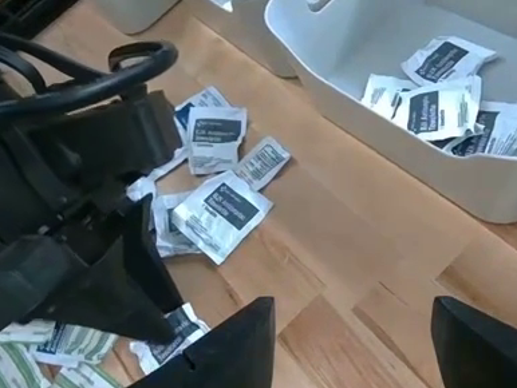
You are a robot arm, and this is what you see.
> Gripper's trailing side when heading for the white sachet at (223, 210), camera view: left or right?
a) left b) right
b
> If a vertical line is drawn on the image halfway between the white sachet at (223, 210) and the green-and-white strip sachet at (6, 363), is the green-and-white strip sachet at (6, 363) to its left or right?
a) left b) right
a
